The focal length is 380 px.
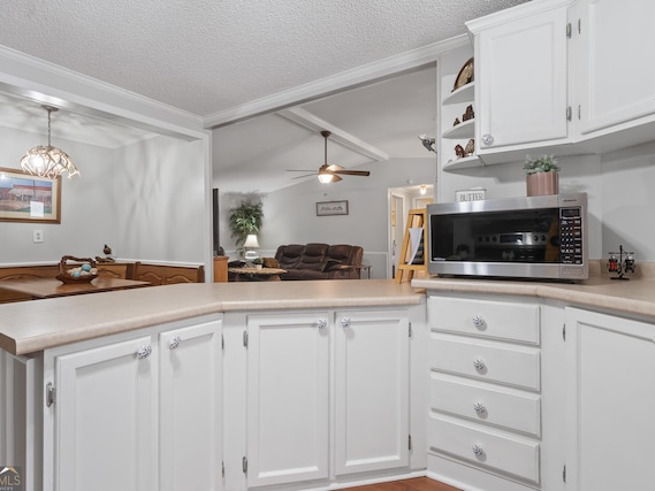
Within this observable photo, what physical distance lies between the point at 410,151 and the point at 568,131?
5.56 meters

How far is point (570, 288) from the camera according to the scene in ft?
4.59

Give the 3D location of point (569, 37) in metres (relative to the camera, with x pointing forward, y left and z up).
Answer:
(1.57, -0.98, 0.85)

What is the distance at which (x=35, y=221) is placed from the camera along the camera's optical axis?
3826 mm

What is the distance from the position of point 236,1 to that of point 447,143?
4.28ft

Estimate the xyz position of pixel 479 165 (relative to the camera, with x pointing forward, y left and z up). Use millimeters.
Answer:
(2038, -810, 431)

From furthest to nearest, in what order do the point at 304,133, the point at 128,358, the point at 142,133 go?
the point at 304,133 → the point at 142,133 → the point at 128,358

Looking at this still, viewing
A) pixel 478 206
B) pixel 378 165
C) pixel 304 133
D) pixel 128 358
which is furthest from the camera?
pixel 378 165

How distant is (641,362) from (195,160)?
351 cm

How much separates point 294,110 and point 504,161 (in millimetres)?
2886

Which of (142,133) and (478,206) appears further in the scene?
(142,133)

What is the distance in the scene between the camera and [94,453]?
3.60 ft

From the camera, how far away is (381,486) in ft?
5.51

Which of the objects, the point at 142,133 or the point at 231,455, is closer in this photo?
the point at 231,455

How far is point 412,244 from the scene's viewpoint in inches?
79.2

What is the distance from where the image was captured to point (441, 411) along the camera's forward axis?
1687mm

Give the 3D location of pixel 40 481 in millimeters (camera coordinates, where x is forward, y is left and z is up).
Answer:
(1015, 788, -648)

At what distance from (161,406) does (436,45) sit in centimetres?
225

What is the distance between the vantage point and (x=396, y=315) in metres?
1.68

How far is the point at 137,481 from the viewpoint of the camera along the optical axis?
121cm

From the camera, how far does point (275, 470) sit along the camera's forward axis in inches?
61.7

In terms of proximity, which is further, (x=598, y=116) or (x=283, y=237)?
(x=283, y=237)

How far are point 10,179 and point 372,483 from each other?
13.8 ft
